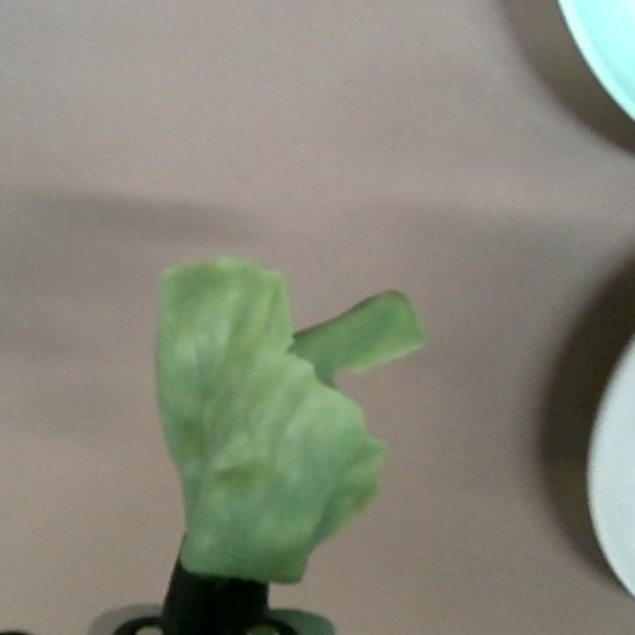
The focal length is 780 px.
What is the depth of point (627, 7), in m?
0.24
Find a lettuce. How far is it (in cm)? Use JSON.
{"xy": [259, 440], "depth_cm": 13.7}
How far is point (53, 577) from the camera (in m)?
0.34
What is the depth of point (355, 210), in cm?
27.7
